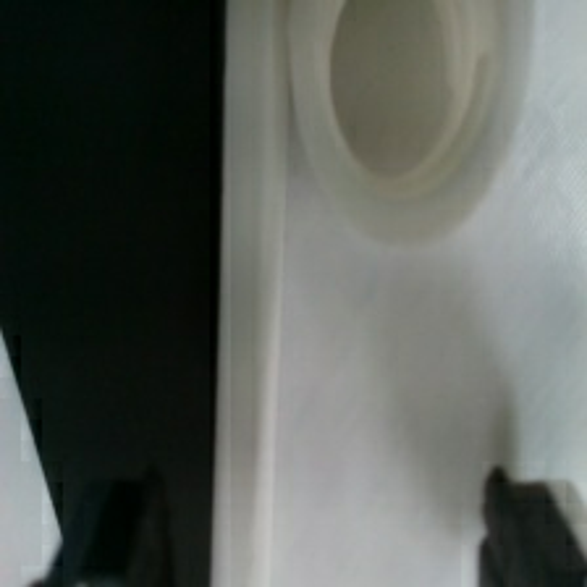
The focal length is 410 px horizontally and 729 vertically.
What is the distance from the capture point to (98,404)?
4.32 inches

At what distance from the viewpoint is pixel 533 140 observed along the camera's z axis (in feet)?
0.319

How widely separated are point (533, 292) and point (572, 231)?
0.012 metres

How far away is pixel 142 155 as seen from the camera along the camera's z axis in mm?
102

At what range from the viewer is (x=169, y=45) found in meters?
0.099

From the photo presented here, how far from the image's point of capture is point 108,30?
99 mm

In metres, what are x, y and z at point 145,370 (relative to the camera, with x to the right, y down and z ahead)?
(-0.040, 0.012, 0.108)

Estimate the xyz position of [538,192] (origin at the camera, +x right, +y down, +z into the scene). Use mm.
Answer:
(57, -13, 98)

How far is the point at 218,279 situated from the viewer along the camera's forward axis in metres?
0.105

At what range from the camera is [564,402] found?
103 millimetres

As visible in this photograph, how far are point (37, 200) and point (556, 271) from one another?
0.421 ft

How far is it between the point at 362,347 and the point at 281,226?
0.027 m

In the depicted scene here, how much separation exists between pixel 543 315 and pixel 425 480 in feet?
0.121

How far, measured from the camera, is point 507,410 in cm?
10.5

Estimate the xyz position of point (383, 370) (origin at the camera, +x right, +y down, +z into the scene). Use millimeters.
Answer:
(22, 12, 106)

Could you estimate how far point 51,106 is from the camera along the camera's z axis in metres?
0.102

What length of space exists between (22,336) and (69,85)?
0.129 ft
